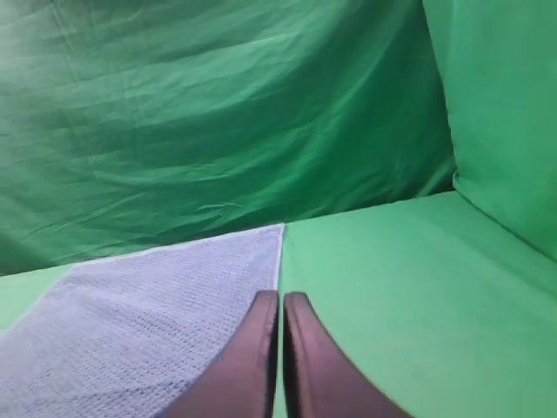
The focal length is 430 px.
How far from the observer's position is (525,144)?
45.7 cm

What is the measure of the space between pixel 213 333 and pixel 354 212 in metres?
0.330

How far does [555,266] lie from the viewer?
0.452 m

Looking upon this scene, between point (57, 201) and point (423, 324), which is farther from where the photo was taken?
point (57, 201)

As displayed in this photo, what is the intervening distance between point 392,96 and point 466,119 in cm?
13.0

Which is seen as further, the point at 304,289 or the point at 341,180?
the point at 341,180

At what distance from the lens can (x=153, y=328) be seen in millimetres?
524

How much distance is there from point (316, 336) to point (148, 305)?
1.773 feet

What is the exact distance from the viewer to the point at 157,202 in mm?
797

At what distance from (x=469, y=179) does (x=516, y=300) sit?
277 mm

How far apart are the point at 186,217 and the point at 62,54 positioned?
343 millimetres

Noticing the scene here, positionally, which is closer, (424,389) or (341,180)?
(424,389)

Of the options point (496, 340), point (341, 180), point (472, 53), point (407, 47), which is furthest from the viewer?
point (341, 180)

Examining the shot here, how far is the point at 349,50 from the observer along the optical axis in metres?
0.672

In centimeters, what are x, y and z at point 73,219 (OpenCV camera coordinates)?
(-39.1, 4.2, 82.5)

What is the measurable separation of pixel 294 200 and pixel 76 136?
1.322 feet

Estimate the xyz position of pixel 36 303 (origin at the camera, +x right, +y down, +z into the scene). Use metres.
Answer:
(-0.380, 0.165, 0.678)

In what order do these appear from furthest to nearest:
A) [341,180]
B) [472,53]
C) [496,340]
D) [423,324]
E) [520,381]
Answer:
[341,180], [472,53], [423,324], [496,340], [520,381]

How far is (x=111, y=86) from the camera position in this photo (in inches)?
28.61

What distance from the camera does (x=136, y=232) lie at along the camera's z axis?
0.824m

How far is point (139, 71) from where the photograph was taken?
71.4 cm

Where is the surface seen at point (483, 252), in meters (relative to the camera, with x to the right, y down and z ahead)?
(0.242, 0.065, 0.510)

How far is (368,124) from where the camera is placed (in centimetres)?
70.8
